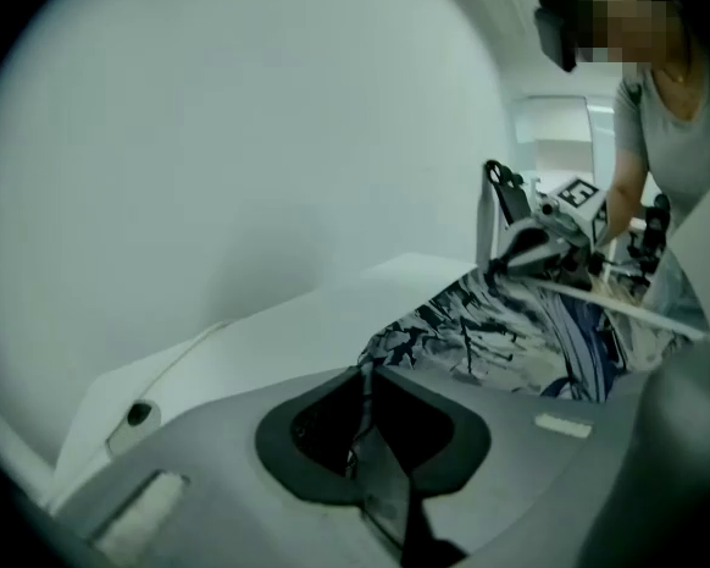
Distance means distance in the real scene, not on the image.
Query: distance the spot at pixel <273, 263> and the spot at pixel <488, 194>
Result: Looks like 53.7 in.
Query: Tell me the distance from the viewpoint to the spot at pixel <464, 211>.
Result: Somewhere near 29.2 in.
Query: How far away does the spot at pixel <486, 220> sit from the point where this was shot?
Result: The camera is 40.6 in from the spot at pixel <486, 220>.
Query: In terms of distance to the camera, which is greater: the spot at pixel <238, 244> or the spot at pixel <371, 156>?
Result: That's the spot at pixel <371, 156>.
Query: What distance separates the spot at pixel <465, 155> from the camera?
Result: It's roughly 27.0 in from the lens.
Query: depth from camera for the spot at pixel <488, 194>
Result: That's 38.9 in.
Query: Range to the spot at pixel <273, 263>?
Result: Depth: 10.9 in.
